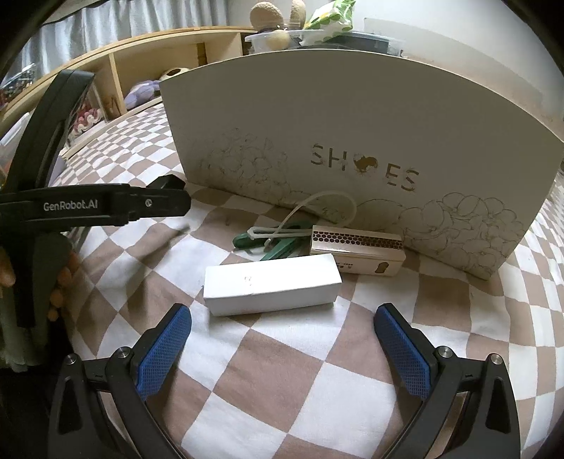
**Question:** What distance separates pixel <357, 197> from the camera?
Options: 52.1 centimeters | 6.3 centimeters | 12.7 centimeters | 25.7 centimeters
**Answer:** 12.7 centimeters

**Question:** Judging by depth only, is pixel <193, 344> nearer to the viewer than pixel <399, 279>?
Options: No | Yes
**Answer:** Yes

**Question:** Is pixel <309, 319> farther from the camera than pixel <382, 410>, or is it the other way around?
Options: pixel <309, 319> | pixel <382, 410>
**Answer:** pixel <309, 319>

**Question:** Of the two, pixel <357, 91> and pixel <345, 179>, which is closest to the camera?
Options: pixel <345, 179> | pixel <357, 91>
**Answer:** pixel <357, 91>

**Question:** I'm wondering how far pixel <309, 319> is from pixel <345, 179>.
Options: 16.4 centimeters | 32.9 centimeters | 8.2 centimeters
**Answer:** 8.2 centimeters

